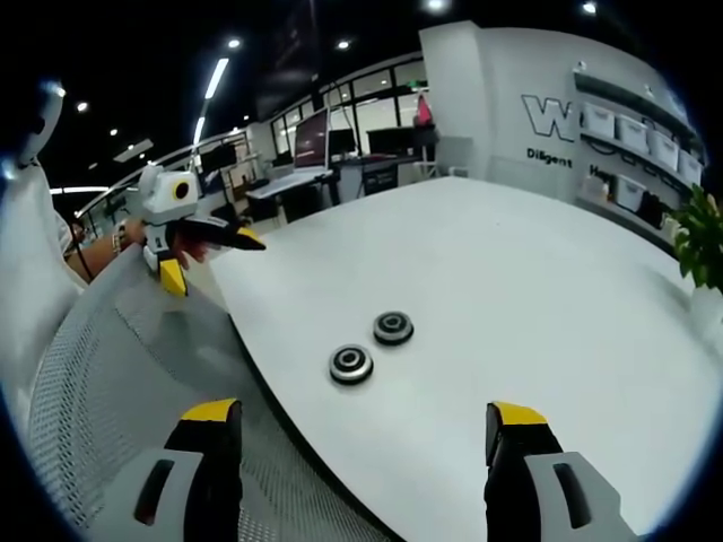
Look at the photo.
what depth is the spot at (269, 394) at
8.7 in.
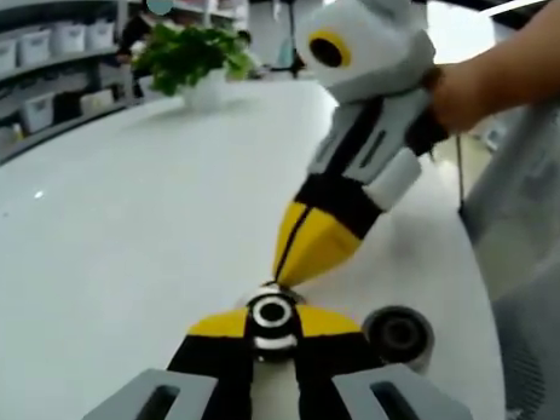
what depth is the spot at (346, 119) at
6.5 in.
